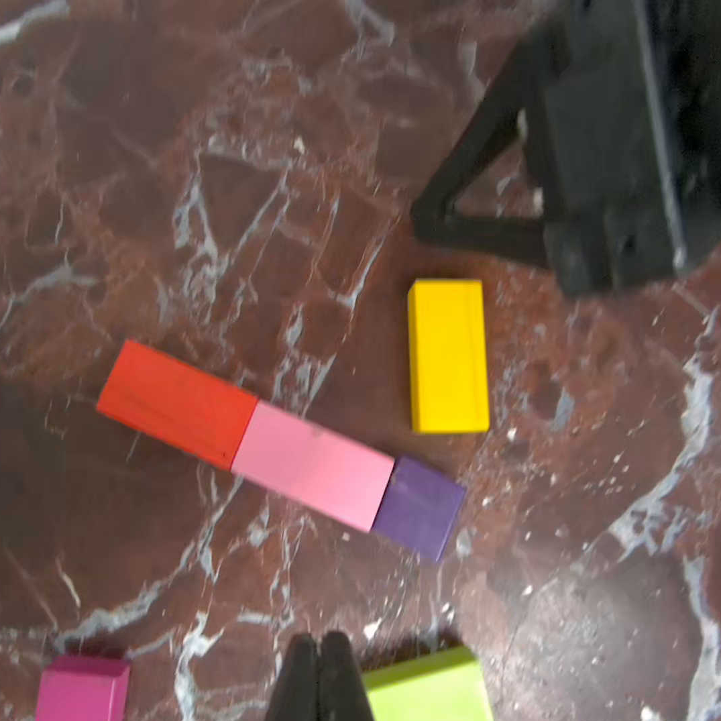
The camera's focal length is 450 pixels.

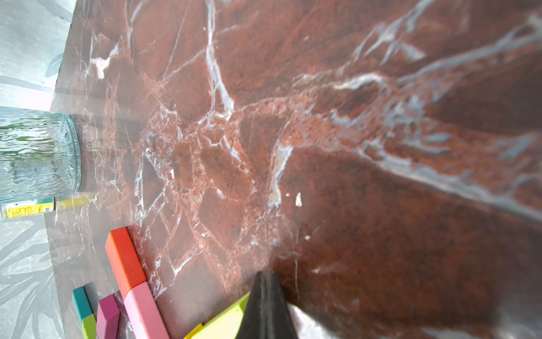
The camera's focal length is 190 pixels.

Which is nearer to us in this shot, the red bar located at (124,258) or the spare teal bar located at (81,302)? the red bar
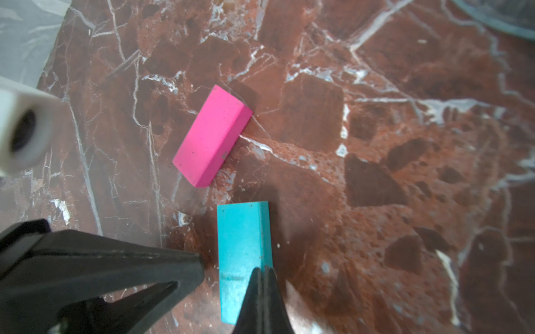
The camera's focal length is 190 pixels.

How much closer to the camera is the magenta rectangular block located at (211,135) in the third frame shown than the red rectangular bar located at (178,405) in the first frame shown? 5.9 centimeters
